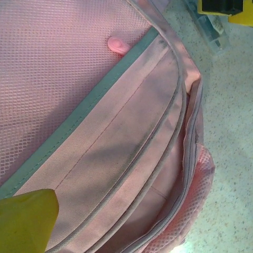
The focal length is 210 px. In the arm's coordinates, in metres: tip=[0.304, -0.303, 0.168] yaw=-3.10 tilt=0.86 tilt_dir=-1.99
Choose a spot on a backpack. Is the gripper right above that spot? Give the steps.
Backpack: pixel (171, 179)
Where the gripper would land: (116, 194)
Error right in the image ≈ 0.060 m
Error up in the image ≈ 0.014 m
Image right, in the arm's axes = (cos(yaw), sin(yaw)) = (cos(-3.10), sin(-3.10)) = (-0.999, -0.042)
Image up, in the arm's axes = (-sin(yaw), cos(yaw)) = (0.042, -0.999)
Move = error right × image right + error up × image up = 0.060 × (-0.999, -0.042) + 0.014 × (0.042, -0.999) = (-0.059, -0.017) m
New position = tip + move = (0.304, -0.303) + (-0.059, -0.017) = (0.245, -0.320) m
Distance to move = √((-0.059)² + (-0.017)²) = 0.061 m
Lined up (within 0.02 m)? 0.061 ≥ 0.02, so no
